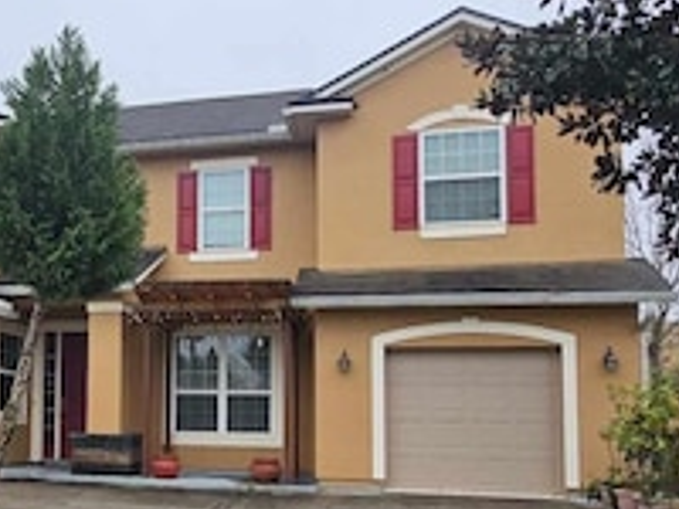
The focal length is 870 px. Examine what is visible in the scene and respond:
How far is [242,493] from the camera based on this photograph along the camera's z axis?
11696 millimetres

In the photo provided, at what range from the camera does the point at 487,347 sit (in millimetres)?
13026

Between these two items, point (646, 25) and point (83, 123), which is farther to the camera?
point (83, 123)

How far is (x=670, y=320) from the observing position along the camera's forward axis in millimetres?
19533

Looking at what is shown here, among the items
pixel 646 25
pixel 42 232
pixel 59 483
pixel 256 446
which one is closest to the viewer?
pixel 646 25

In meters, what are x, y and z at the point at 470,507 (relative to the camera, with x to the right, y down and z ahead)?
(1.50, 3.15, 11.39)

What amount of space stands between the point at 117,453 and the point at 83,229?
19.4 ft

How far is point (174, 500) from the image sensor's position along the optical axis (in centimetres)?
1074

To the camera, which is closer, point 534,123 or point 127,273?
point 127,273

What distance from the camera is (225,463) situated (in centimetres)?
1386

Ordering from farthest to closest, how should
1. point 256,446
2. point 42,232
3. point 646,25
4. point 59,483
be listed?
1. point 256,446
2. point 59,483
3. point 42,232
4. point 646,25

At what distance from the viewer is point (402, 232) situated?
1379 cm

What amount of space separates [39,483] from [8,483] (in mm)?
456

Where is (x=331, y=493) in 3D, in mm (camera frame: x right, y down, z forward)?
(-159, 3277, 12063)

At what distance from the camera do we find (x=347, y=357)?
1284cm

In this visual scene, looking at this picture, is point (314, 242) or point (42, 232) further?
point (314, 242)

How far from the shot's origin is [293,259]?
1462cm

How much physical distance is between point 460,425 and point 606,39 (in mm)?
7837

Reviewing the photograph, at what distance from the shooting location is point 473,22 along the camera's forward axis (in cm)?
1420

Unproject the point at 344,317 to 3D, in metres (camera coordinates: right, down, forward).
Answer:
(-0.01, 0.92, 12.95)

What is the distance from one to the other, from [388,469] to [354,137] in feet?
16.4

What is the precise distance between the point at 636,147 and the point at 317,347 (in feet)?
21.7

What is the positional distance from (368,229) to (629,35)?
7.89m
